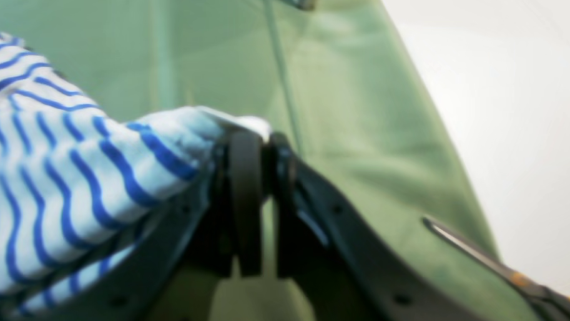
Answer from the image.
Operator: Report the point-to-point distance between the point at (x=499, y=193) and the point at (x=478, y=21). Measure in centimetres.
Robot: Roughly 27.7 cm
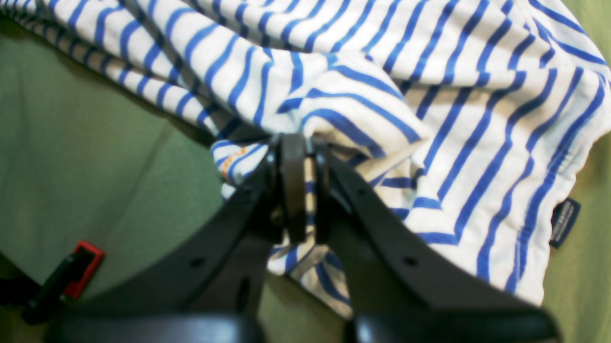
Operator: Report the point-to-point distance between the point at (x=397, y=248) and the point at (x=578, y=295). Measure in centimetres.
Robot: Roughly 19.9 cm
